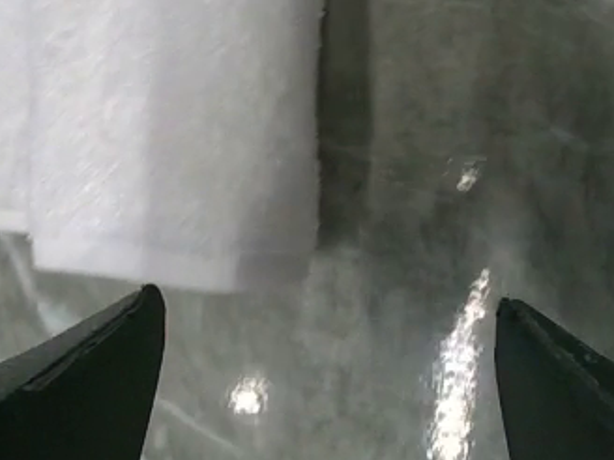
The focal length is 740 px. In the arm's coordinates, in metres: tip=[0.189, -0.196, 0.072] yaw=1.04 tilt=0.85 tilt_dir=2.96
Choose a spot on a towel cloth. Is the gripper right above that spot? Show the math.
Towel cloth: at (42, 0)
Going straight down, the gripper lands at: (418, 269)
Gap right in the picture ≈ -0.099 m
Gap up in the picture ≈ 0.074 m
Picture right, in the arm's axes = (cos(yaw), sin(yaw)) = (cos(1.04), sin(1.04)) = (0.506, 0.862)
Picture up, in the arm's axes = (-sin(yaw), cos(yaw)) = (-0.862, 0.506)
Move = gap right × picture right + gap up × picture up = -0.099 × (0.506, 0.862) + 0.074 × (-0.862, 0.506) = (-0.114, -0.048) m
Target = tip + move = (0.189, -0.196) + (-0.114, -0.048) = (0.075, -0.244) m
Length of the move = √((-0.114)² + (-0.048)²) = 0.124 m
Lined up (within 0.02 m)? 0.124 ≥ 0.02, so no
